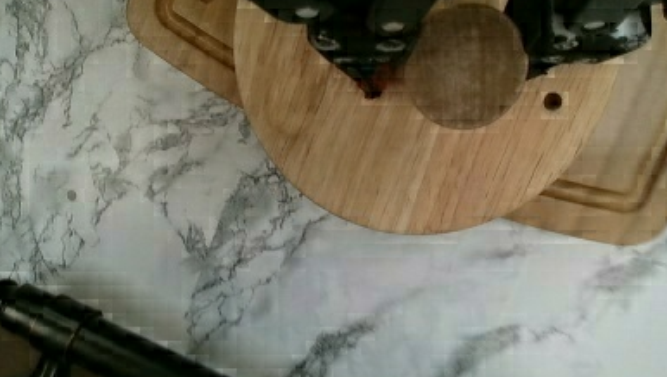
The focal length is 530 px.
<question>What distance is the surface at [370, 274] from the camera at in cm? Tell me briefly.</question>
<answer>Somewhere near 29.7 centimetres.</answer>
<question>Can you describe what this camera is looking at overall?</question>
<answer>The view looks down at a white surface with grey marble-like veining. A round wooden piece lies over a wooden board with a groove along its edge, and a smaller, darker wooden disc sits on the round piece. Black gripper parts reach in from the top, and a dark tube-shaped object is at the lower left.</answer>
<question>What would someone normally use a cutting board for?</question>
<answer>It gives a surface for chopping or slicing food while protecting the counter.</answer>
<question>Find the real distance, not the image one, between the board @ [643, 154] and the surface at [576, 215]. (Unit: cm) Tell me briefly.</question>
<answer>About 4.3 centimetres.</answer>
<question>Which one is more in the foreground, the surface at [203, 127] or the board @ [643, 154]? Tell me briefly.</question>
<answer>It's the board @ [643, 154].</answer>
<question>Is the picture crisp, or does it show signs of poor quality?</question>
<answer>It's a bit soft, with blocky compression marks visible in places.</answer>
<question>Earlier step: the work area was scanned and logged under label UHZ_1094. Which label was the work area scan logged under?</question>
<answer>UHZ_1094</answer>
